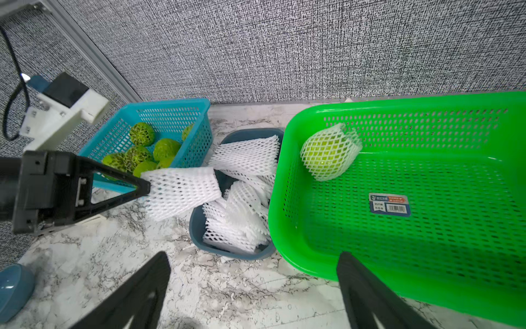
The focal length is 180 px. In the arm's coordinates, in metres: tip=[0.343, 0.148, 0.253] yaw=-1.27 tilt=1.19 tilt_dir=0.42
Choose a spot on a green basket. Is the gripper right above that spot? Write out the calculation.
Green basket: pixel (442, 153)
Spot straight below the gripper: (302, 307)
Gap right in the picture ~ 0.277 m
Gap up in the picture ~ 0.198 m
Picture right, in the arm's axes = (cos(yaw), sin(yaw)) = (cos(-1.27), sin(-1.27)) = (0.296, -0.955)
Picture up, in the arm's axes = (-sin(yaw), cos(yaw)) = (0.955, 0.296)
Move = gap right * picture right + gap up * picture up = 0.277 * (0.296, -0.955) + 0.198 * (0.955, 0.296) = (0.271, -0.206) m
Goal = tip + move = (0.343, 0.148) + (0.271, -0.206) = (0.614, -0.058) m
Distance to move = sqrt(0.271**2 + (-0.206)**2) = 0.340 m
Lined up (within 0.02 m)? 0.340 >= 0.02, so no
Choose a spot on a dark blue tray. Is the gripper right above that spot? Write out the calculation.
Dark blue tray: pixel (260, 133)
Spot straight below the gripper: (302, 307)
Gap right in the picture ~ -0.041 m
Gap up in the picture ~ 0.286 m
Picture right, in the arm's axes = (cos(yaw), sin(yaw)) = (cos(-1.27), sin(-1.27)) = (0.296, -0.955)
Picture up, in the arm's axes = (-sin(yaw), cos(yaw)) = (0.955, 0.296)
Move = gap right * picture right + gap up * picture up = -0.041 * (0.296, -0.955) + 0.286 * (0.955, 0.296) = (0.261, 0.124) m
Goal = tip + move = (0.343, 0.148) + (0.261, 0.124) = (0.604, 0.272) m
Distance to move = sqrt(0.261**2 + 0.124**2) = 0.289 m
Lined up (within 0.02 m)? 0.289 >= 0.02, so no
